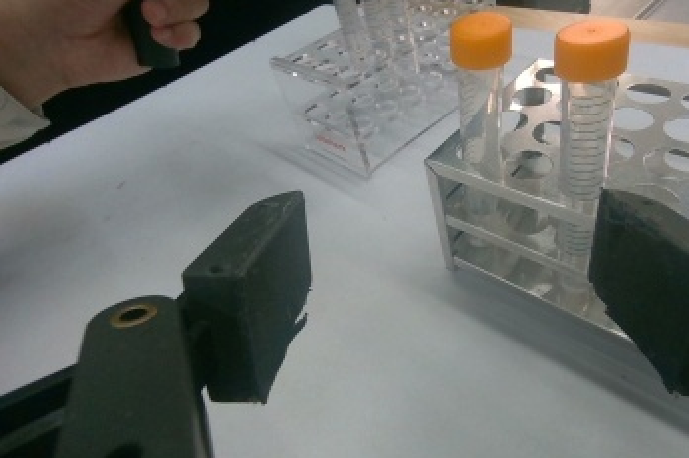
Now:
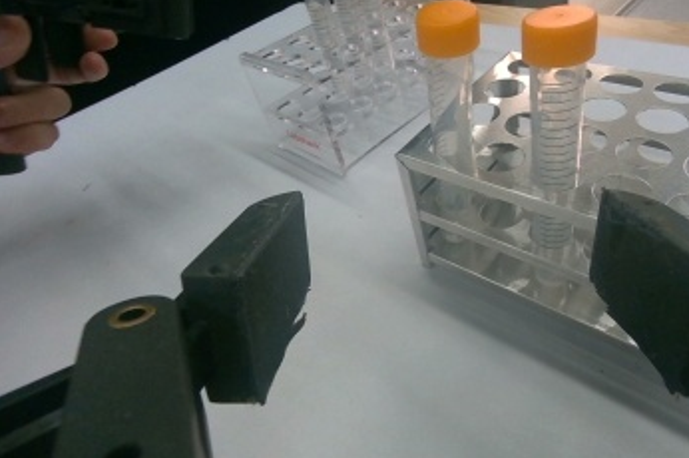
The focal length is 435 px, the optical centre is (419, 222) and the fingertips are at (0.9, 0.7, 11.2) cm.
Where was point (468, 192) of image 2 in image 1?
[493, 197]
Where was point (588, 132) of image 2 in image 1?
[616, 142]
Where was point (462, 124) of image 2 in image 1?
[491, 132]
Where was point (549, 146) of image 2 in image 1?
[577, 156]
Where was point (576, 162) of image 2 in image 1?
[604, 172]
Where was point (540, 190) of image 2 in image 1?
[568, 198]
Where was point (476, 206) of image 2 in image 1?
[502, 211]
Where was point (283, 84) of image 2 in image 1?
[311, 87]
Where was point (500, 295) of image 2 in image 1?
[523, 299]
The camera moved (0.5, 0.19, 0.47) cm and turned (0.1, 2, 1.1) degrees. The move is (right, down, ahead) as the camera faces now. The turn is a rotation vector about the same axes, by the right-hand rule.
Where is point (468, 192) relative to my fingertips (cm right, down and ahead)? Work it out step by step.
Match in image 1: (493, 197)
Lens distortion: small
Without the rotation = (493, 197) rotated by (-0.1, -2, -1.1) degrees = (477, 197)
Shift in x = 477 - 468 = 9 px, too small to triangulate
Estimated depth: about 18.0 cm
Right of the camera = (x - centre x) * depth / focal length = (468 - 419) * 18.0 / 435 = 2.0 cm
Down from the camera = (y - centre y) * depth / focal length = (192 - 222) * 18.0 / 435 = -1.2 cm
Offset = (right, down, depth) - fingertips = (2.0, -1.2, 18.0) - (0.9, 0.7, 11.2) = (1.1, -1.9, 6.8) cm
Would closing now pinch that exact spot? no
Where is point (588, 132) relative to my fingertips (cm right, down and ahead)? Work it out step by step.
Match in image 1: (616, 142)
Lens distortion: small
Without the rotation = (616, 142) rotated by (-0.1, -2, -1.1) degrees = (596, 140)
Shift in x = 596 - 588 = 8 px, too small to triangulate
Estimated depth: about 17.0 cm
Right of the camera = (x - centre x) * depth / focal length = (588 - 419) * 17.0 / 435 = 6.6 cm
Down from the camera = (y - centre y) * depth / focal length = (132 - 222) * 17.0 / 435 = -3.5 cm
Offset = (right, down, depth) - fingertips = (6.6, -3.5, 17.0) - (0.9, 0.7, 11.2) = (5.7, -4.2, 5.8) cm
Would closing now pinch that exact spot? no
